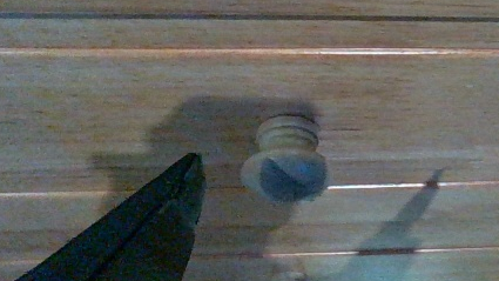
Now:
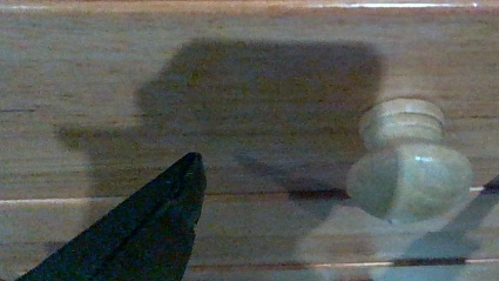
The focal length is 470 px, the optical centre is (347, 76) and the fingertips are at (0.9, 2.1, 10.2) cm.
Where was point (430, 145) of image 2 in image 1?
[296, 148]
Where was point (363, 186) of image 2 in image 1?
[253, 179]
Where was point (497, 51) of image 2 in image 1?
[344, 83]
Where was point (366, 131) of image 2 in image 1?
[260, 139]
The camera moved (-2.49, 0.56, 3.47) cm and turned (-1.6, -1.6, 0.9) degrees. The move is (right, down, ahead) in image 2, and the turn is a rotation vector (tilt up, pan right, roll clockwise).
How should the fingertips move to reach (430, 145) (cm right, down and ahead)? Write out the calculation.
Same point in image 1: (296, 148)
Lens distortion: small
Corrected for the turn = (296, 148) rotated by (1.6, 1.6, -0.9) degrees = (310, 135)
Parallax in x = 310 − 430 = -120 px
Pixels from centre = 310 − 347 = -37 px
Depth = (focal length × move right − pixels from centre × move ahead) ÷ parallax = (470 × (-2.49) − (-37) × 3.47) ÷ (-120) = (-1170.3 − (-128.39)) ÷ (-120) = -1041.91 ÷ (-120) = 8.7 cm
Right of the camera = (x − centre x) × depth ÷ focal length = (430 − 347) × 8.7 ÷ 470 = 1.5 cm
Down from the camera = (y − centre y) × depth ÷ focal length = (145 − 76) × 8.7 ÷ 470 = 1.3 cm
From the fingertips = (right, down, depth) − fingertips = (1.5, 1.3, 8.7) − (0.9, 2.1, 10.2) = (0.6, -0.8, -1.5) cm
Between the fingers? maybe
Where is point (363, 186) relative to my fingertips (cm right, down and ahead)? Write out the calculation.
Same point in image 1: (253, 179)
Lens distortion: small
Corrected for the turn = (253, 179) rotated by (1.6, 1.6, -0.9) degrees = (269, 166)
Parallax in x = 269 − 363 = -94 px
Pixels from centre = 269 − 347 = -78 px
Depth = (focal length × move right − pixels from centre × move ahead) ÷ parallax = (470 × (-2.49) − (-78) × 3.47) ÷ (-94) = (-1170.3 − (-270.66)) ÷ (-94) = -899.64 ÷ (-94) = 9.6 cm
Right of the camera = (x − centre x) × depth ÷ focal length = (363 − 347) × 9.6 ÷ 470 = 0.3 cm
Down from the camera = (y − centre y) × depth ÷ focal length = (186 − 76) × 9.6 ÷ 470 = 2.2 cm
From the fingertips = (right, down, depth) − fingertips = (0.3, 2.2, 9.6) − (0.9, 2.1, 10.2) = (-0.6, 0.1, -0.6) cm
Between the fingers? yes
